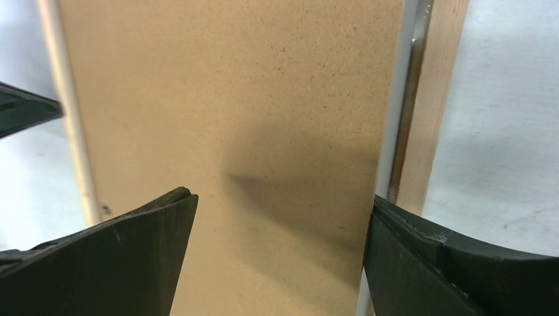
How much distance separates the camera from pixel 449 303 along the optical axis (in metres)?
0.066

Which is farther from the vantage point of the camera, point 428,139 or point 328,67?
point 428,139

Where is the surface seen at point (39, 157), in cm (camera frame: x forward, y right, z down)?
(36.7, -30.8, -0.1)

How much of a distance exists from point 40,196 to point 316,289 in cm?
43.1

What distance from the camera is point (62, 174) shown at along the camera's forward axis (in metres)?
0.356

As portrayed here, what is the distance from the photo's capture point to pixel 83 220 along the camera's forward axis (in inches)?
14.46

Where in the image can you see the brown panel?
(230, 99)

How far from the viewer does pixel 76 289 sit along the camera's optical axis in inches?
2.47

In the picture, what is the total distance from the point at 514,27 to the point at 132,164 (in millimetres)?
272

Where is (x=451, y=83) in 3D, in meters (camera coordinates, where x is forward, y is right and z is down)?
(0.161, 0.099, -0.042)

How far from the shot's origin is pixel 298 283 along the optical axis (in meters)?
0.155

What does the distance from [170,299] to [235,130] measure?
0.084m

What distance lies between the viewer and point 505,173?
16.2cm

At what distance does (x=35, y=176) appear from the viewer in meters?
0.386

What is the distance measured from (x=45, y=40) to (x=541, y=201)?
438 millimetres

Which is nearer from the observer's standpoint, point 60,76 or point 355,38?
point 355,38

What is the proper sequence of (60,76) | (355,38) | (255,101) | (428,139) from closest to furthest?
(355,38) → (255,101) → (428,139) → (60,76)

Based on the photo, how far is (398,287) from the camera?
0.093 metres
